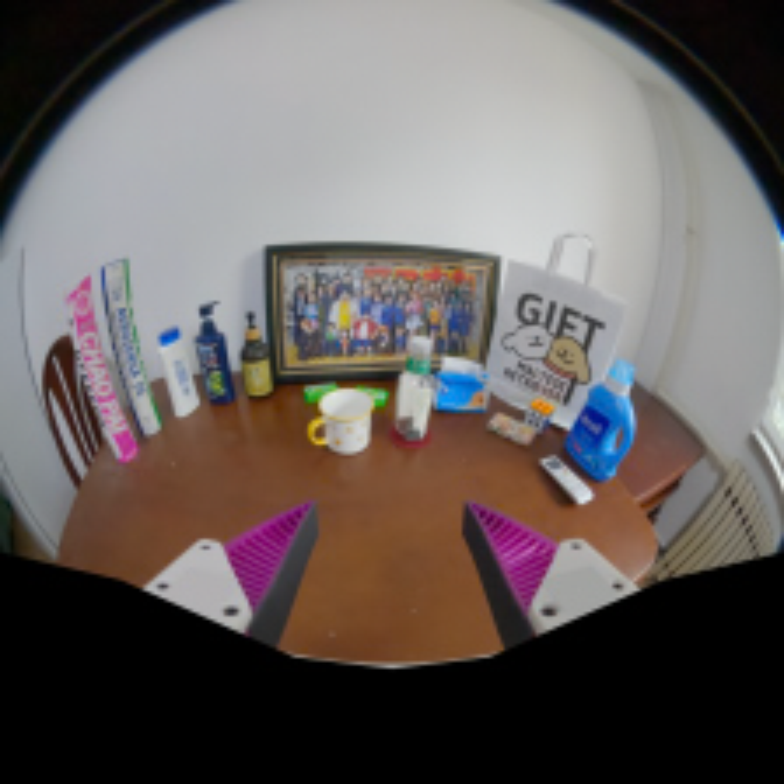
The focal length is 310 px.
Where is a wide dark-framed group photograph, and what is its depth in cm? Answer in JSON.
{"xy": [383, 306], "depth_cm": 73.4}
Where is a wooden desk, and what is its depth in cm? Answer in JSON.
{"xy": [386, 526], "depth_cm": 42.4}
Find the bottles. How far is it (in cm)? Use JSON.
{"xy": [215, 358], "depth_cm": 57.9}
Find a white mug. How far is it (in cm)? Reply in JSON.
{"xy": [344, 421], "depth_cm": 50.3}
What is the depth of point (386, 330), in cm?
75.7
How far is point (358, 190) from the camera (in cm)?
62.5
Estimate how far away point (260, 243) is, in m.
0.632
